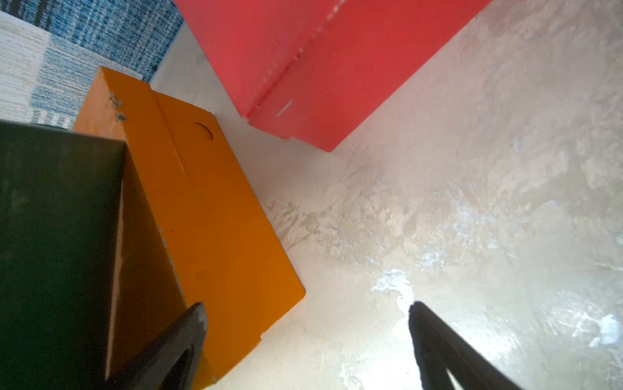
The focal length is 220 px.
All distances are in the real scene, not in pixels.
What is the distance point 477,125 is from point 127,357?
0.303m

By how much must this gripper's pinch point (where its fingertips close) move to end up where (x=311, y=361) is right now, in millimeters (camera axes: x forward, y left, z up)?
(131, -4, -112)

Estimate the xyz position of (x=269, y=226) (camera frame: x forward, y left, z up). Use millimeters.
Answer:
(245, 43, -34)

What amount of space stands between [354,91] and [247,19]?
0.252 feet

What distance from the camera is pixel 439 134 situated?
174 millimetres

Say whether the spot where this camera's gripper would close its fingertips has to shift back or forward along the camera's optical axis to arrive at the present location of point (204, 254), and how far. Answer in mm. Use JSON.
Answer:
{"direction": "forward", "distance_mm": 64}

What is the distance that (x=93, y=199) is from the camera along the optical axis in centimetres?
14.4

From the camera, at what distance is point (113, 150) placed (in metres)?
0.158

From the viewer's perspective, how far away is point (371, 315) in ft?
0.652

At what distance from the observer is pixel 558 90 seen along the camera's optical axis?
0.144 metres

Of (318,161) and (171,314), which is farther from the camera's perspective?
(318,161)

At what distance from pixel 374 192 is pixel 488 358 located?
0.140 metres

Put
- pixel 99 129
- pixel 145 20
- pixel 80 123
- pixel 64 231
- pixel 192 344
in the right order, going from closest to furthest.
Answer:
pixel 192 344
pixel 64 231
pixel 99 129
pixel 80 123
pixel 145 20

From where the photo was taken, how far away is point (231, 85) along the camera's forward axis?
11.8cm

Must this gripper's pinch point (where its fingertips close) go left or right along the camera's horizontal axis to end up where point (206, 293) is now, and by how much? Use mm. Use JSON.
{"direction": "left", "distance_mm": 67}

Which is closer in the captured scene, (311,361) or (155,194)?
(155,194)

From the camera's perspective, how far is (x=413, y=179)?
18.3 centimetres

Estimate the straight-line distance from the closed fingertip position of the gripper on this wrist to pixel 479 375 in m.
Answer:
0.059

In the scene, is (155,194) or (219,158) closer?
(155,194)

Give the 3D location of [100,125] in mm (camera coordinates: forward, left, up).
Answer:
(183, 174, 53)

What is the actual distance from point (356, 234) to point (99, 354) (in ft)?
0.663

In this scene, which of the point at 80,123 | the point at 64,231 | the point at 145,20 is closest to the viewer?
the point at 64,231

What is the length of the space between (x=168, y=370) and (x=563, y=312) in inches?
8.85

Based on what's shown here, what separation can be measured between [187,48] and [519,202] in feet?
1.373

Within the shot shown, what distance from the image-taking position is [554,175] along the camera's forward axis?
0.144 metres

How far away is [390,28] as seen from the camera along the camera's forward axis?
12.2cm

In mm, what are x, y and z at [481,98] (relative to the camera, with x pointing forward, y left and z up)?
(162, -129, 65)
